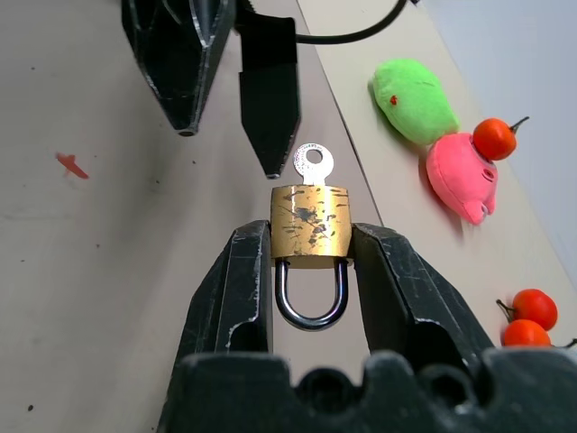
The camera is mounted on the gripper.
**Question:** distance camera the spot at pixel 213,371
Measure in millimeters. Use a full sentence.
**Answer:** The camera is separated from the spot at pixel 213,371 by 55 mm.

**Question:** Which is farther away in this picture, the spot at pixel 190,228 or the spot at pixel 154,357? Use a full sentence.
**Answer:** Comparing the spot at pixel 190,228 with the spot at pixel 154,357, the object at greater depth is the spot at pixel 190,228.

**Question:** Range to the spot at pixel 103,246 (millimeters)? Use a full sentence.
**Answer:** The estimated depth of the spot at pixel 103,246 from the camera is 152 mm.

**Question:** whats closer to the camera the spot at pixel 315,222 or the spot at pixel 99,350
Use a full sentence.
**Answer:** Between the spot at pixel 315,222 and the spot at pixel 99,350, the lens is nearest to the spot at pixel 315,222.

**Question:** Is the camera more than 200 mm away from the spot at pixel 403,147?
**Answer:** yes

